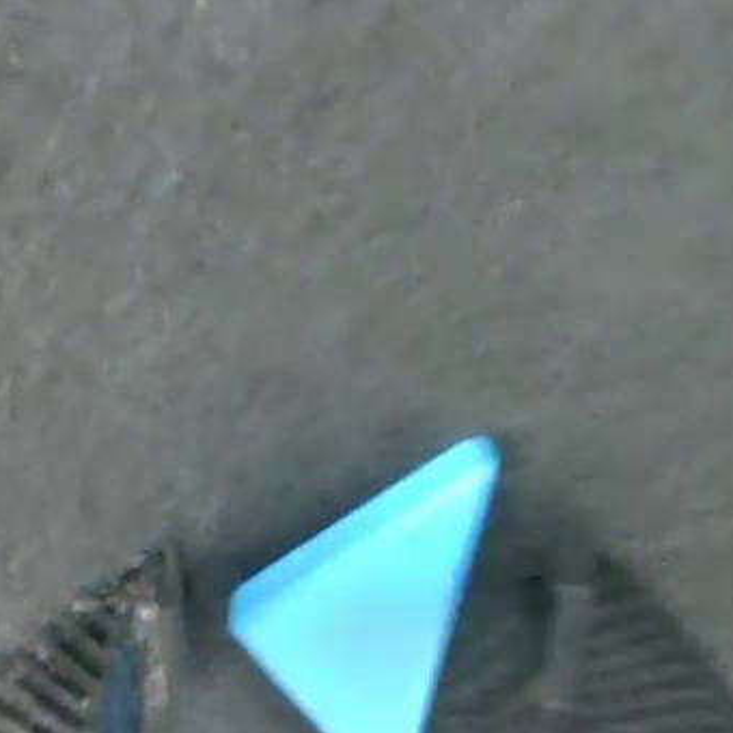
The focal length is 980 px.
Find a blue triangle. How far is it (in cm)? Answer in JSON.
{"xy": [348, 617], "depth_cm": 10.6}
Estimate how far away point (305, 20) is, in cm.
9.3
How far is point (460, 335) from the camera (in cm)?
10.6
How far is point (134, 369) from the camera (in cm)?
10.7
